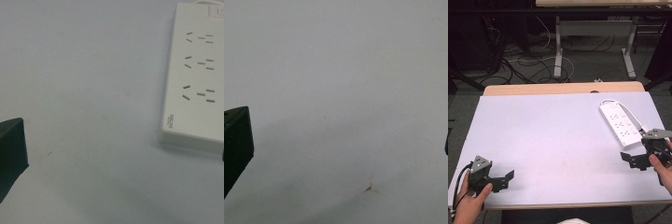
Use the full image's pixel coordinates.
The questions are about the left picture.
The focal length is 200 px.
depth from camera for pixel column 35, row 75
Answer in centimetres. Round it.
27
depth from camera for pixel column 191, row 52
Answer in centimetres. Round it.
24
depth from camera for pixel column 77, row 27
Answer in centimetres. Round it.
31
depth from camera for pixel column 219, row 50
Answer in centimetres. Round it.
24
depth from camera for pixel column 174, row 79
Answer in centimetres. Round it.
22
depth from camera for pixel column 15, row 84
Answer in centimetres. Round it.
26
